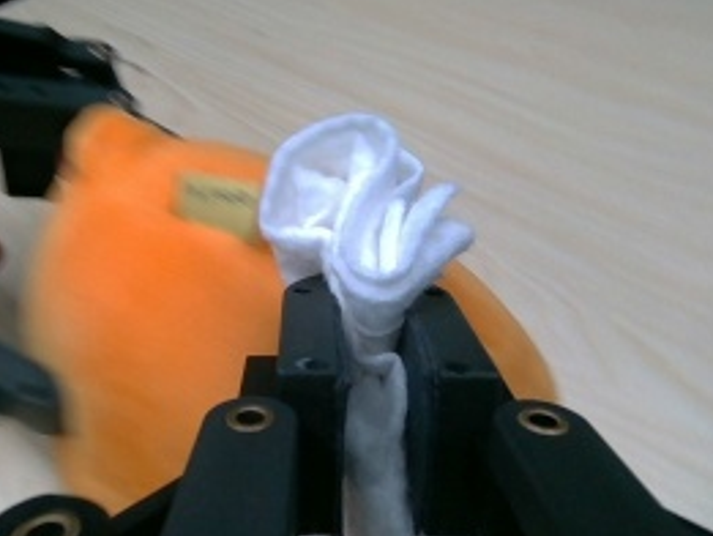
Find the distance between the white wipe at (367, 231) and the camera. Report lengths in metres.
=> About 0.099 metres.
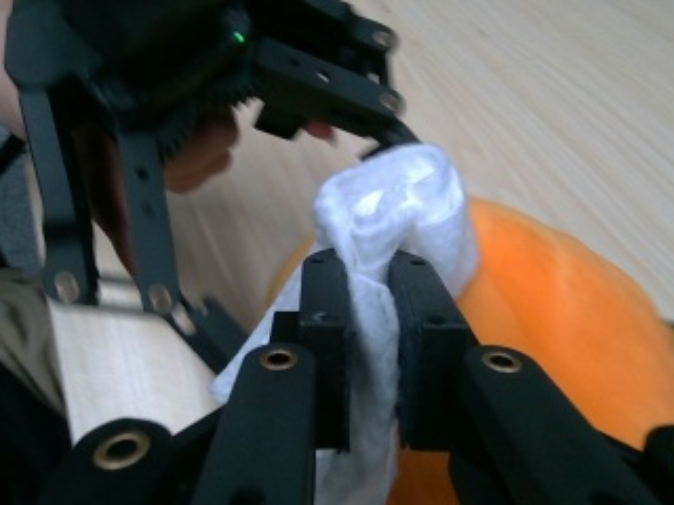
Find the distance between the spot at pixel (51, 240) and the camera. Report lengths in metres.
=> About 0.108 metres.
